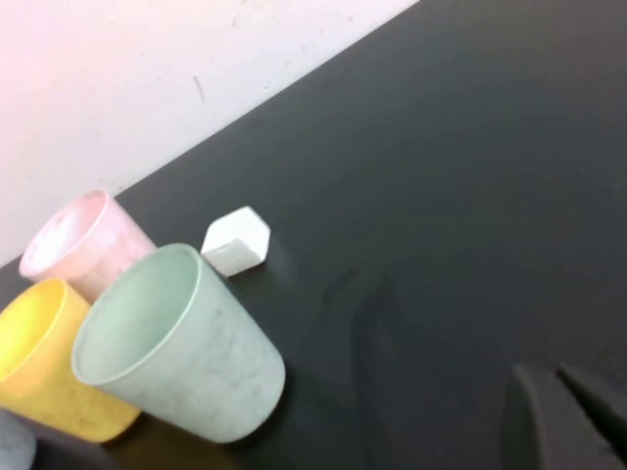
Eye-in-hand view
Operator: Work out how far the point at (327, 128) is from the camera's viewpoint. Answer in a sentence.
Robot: The image puts the point at (327, 128) at a depth of 0.45 m.
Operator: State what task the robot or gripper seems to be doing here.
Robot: Possibly picking up or sorting tabletop objects
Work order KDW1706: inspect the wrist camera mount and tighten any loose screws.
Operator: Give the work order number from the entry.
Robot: The work order number is KDW1706.
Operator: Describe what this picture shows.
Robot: A tilted view of a dark tabletop against a white wall, with pink, yellow and pale green cups and a small white block on the left, and a blurry dark gripper part at the lower right.
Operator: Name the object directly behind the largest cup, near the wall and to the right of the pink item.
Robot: A small white block
